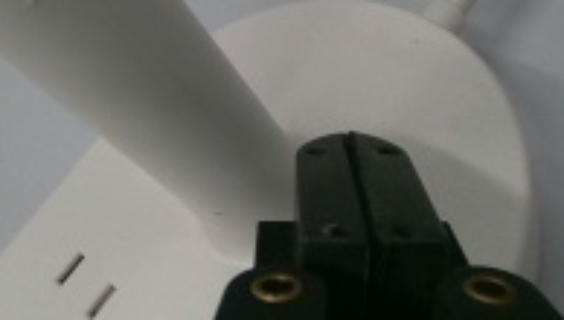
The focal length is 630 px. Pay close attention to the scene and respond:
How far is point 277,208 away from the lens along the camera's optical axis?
97mm

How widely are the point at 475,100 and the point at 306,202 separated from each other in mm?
53

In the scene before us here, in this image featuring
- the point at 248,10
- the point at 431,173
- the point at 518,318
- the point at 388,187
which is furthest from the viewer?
the point at 248,10

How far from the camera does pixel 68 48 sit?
75 mm

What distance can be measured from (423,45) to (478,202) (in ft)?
0.121

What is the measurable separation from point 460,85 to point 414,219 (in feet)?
0.178

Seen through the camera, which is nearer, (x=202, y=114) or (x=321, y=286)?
(x=321, y=286)

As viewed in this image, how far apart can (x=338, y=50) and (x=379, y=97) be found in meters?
0.016

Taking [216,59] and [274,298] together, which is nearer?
[274,298]

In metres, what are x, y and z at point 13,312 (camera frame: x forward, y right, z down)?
(0.139, -0.059, 0.033)

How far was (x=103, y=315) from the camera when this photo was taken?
129 millimetres

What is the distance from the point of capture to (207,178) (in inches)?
4.06

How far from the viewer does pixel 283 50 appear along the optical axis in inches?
5.61

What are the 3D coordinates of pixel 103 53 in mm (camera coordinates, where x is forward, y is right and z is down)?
(77, -22, -13)

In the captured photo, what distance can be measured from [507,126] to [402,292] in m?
0.054

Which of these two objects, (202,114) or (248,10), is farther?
(248,10)

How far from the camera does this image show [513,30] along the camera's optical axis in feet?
0.515

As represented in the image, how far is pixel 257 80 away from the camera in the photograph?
0.142m

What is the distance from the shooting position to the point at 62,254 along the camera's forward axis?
0.141 metres

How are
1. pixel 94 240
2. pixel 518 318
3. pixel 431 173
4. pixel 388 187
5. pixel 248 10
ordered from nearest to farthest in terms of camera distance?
pixel 518 318, pixel 388 187, pixel 431 173, pixel 94 240, pixel 248 10

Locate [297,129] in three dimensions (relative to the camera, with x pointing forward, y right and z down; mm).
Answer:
(131, 3, -6)

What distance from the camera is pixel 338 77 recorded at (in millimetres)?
133

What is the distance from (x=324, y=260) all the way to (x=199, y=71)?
0.110ft
